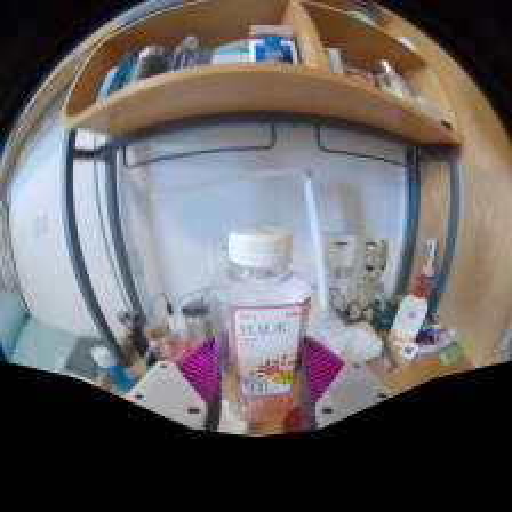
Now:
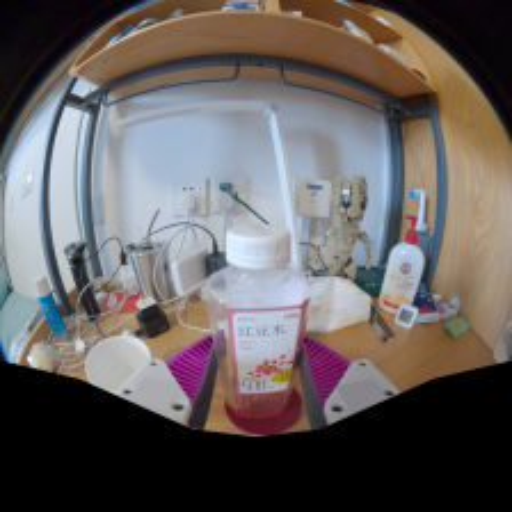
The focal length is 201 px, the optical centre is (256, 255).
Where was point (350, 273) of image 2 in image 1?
[368, 315]
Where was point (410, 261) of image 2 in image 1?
[415, 310]
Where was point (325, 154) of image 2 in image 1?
[350, 204]
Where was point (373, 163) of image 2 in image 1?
[392, 205]
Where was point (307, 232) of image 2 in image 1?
[333, 277]
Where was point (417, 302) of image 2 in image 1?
[418, 339]
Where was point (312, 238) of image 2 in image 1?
[336, 282]
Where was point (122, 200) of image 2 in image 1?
[161, 255]
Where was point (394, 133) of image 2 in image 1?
[413, 175]
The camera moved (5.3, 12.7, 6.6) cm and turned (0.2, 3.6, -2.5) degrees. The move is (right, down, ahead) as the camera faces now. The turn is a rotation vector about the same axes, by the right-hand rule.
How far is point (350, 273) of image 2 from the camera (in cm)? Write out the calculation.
In image 1: (368, 315)
Lens distortion: too large to triangulate
Depth by eye ≈ 37.7 cm
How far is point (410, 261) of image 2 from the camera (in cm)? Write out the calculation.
In image 1: (415, 310)
Lens distortion: too large to triangulate
Depth by eye ≈ 27.7 cm
